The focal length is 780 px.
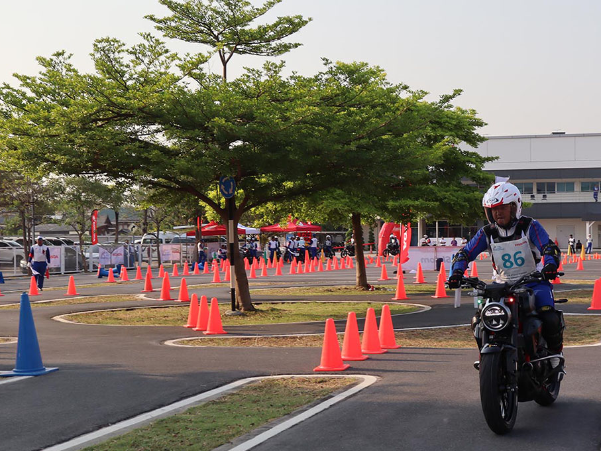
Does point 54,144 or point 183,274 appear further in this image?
point 183,274

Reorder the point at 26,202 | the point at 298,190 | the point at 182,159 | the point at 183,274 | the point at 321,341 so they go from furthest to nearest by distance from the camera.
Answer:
1. the point at 26,202
2. the point at 183,274
3. the point at 298,190
4. the point at 182,159
5. the point at 321,341

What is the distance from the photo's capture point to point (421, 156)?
61.2 feet

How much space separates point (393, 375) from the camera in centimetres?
935

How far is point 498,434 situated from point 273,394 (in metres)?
2.80

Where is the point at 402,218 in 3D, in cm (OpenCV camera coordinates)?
(319, -22, 2451)

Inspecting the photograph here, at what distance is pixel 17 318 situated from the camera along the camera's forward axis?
1790 centimetres

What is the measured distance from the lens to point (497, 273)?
7.22 meters

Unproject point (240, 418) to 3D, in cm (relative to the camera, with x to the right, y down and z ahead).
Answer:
(-55, 175, 713)

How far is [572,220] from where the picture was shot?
78.1 m

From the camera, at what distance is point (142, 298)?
76.4ft

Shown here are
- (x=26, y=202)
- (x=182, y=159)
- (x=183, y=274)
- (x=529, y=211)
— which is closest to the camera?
(x=182, y=159)

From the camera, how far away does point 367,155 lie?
16.6 meters

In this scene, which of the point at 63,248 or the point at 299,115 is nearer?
the point at 299,115

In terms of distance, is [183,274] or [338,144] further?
[183,274]

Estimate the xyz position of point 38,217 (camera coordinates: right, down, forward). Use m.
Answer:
(-17.45, -0.55, 51.80)

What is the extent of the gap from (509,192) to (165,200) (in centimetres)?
1402

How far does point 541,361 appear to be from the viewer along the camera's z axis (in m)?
6.79

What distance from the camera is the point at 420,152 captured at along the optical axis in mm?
18202

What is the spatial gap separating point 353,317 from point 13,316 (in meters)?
11.2

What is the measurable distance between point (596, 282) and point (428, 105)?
26.9ft

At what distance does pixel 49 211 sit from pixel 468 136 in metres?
36.7

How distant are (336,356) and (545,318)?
358 cm
